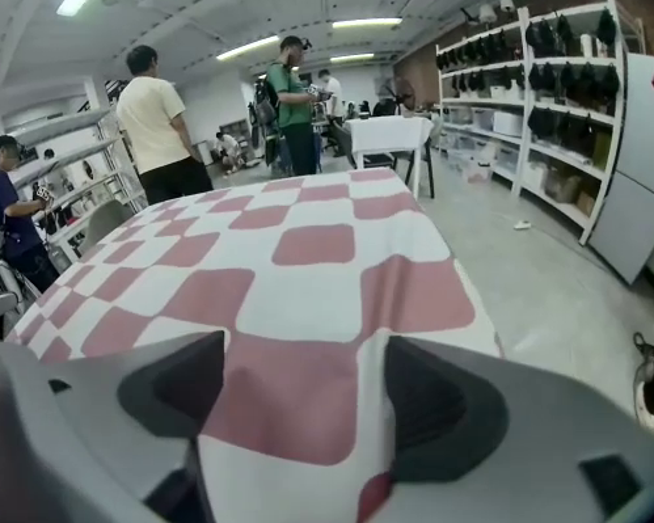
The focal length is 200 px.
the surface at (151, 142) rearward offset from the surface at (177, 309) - 63.9 cm
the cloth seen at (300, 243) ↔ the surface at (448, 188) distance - 253.7 cm
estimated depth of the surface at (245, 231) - 25.8 cm
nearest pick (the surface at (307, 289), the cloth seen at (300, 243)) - the surface at (307, 289)
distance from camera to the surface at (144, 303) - 16.7 cm
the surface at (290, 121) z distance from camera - 137.2 cm
